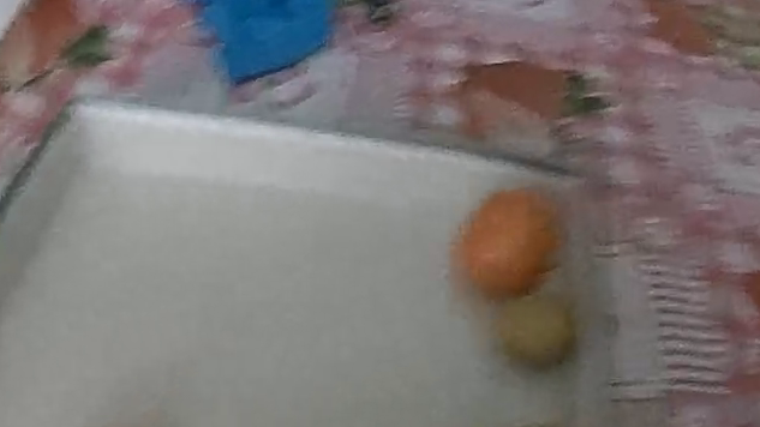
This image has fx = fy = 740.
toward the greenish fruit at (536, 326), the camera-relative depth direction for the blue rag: closer
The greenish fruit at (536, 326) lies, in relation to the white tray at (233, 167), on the right side of it in the image.
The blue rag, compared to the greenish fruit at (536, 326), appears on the left side in the image.
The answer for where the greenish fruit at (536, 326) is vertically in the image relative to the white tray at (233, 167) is down.
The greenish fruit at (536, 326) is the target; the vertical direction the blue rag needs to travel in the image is down.
